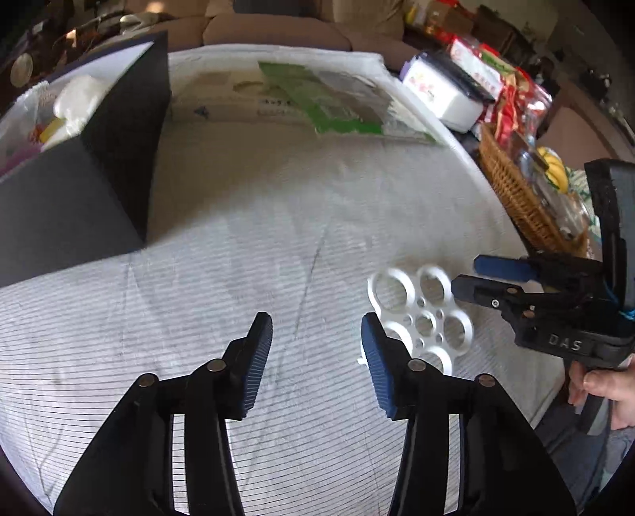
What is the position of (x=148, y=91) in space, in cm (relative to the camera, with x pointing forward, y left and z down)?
(15.7, 16.4, -16.2)

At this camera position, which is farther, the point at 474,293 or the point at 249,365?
the point at 474,293

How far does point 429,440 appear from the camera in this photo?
4.4cm

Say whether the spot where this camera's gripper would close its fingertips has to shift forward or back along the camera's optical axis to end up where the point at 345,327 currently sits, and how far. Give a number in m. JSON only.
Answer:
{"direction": "forward", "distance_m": 0.047}

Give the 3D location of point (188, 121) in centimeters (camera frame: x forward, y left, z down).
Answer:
(24.7, 16.1, -17.1)

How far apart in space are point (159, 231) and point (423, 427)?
0.706 feet

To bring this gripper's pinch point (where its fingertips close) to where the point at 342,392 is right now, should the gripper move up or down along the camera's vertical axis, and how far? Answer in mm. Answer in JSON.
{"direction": "down", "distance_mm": 62}

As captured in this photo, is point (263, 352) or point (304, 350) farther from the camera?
point (304, 350)

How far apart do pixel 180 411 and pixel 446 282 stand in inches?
8.83

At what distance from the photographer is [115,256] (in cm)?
15.5

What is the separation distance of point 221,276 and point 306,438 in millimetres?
133

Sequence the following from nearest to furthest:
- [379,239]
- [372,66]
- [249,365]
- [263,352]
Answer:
[249,365]
[263,352]
[379,239]
[372,66]

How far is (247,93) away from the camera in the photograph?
0.27 meters

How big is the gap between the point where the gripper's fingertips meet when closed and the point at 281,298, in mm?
53

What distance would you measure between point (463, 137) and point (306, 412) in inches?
22.54

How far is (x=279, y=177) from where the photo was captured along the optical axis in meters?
0.23

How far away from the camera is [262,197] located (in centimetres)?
21.5

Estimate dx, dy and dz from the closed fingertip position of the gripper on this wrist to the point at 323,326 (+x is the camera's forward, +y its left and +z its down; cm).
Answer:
(4.4, -0.6, 1.7)

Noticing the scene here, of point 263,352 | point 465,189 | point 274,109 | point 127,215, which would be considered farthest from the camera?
point 465,189

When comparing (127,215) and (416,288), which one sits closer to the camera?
(127,215)

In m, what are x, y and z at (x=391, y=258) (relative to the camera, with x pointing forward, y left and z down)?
(0.218, -0.070, 0.001)

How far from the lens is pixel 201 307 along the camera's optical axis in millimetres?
159

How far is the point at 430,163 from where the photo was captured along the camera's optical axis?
0.32 metres

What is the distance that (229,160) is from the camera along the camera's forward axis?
0.23 m

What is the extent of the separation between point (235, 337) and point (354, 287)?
99 mm

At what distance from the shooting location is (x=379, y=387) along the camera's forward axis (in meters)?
0.08

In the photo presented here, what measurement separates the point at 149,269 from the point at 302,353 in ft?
0.44
